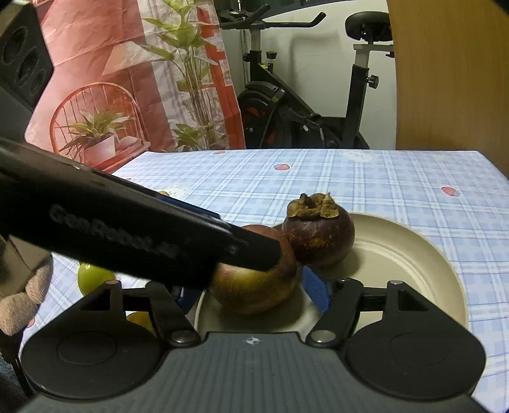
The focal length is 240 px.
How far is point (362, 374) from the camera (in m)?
0.039
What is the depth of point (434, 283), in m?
0.142
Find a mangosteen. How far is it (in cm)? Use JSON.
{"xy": [317, 234], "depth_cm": 17.1}
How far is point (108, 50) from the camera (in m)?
0.676
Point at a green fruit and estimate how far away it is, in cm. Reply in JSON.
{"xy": [94, 277], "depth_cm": 18.7}
